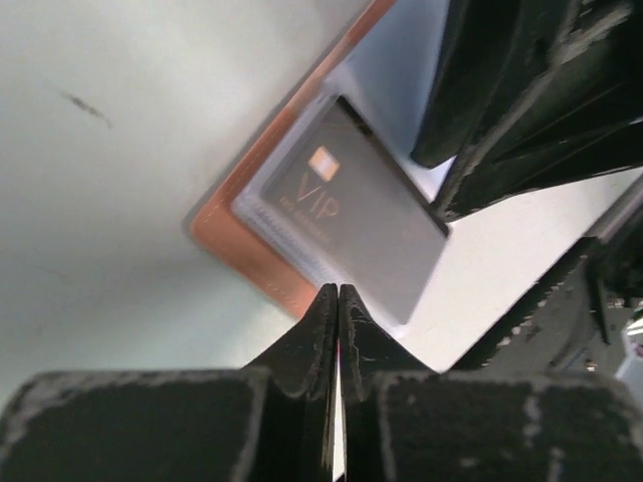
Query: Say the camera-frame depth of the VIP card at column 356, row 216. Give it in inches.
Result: 6.7 inches
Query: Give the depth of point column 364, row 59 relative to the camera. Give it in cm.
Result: 17.7 centimeters
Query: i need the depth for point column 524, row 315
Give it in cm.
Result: 26.7 centimeters
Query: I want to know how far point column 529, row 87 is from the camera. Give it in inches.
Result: 4.5 inches
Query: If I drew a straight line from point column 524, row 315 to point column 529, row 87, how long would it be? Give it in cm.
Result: 19.2 centimeters
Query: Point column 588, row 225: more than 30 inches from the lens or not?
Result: no
